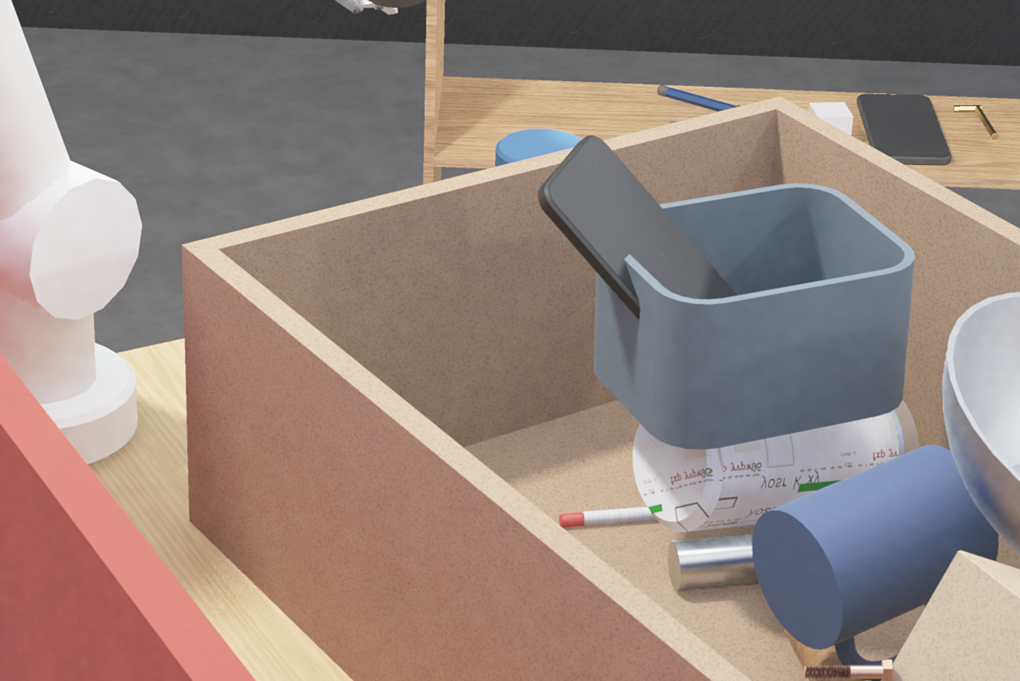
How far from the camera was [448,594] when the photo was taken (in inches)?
50.60

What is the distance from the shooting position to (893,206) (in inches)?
61.27

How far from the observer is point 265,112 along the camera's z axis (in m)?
4.173

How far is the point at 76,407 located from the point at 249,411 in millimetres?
177

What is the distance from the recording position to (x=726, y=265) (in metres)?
1.499

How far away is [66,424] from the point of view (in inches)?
60.94

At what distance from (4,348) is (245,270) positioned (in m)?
0.177

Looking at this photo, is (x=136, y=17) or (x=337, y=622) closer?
(x=337, y=622)

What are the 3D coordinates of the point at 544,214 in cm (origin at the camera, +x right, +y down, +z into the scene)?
(2.0, -7.1, 155.8)

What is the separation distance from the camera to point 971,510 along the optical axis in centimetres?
133.5

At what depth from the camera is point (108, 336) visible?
353.0cm

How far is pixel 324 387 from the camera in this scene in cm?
134.2

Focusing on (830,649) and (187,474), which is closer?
(830,649)

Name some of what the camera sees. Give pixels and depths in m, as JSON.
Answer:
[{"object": "mug", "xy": [867, 549], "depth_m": 1.307}]

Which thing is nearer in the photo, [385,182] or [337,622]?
[337,622]

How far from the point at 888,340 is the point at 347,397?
0.952ft

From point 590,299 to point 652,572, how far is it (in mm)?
192

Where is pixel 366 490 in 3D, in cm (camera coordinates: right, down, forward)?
(-6.9, 7.2, 133.1)
